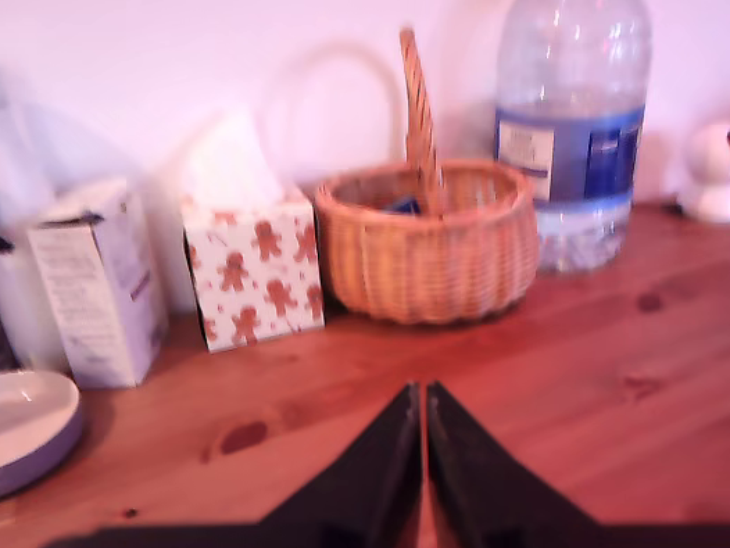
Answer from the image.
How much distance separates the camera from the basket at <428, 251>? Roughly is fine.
55 cm
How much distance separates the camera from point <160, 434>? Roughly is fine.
50 cm
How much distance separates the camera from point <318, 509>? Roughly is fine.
8 cm
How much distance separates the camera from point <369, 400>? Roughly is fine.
52 cm
